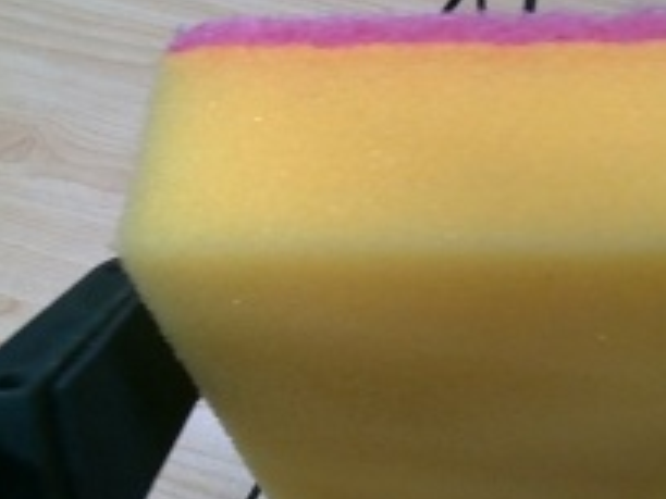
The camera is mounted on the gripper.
What's the distance from my viewpoint to pixel x=226, y=317? approx. 0.057 metres
Which object lies further away from the lens, pixel x=112, y=468 or the yellow sponge at x=517, y=275? pixel x=112, y=468
Pixel x=24, y=203 is less than 0.1 metres from camera, true? nope
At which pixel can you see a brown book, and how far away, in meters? I can't see the brown book here.
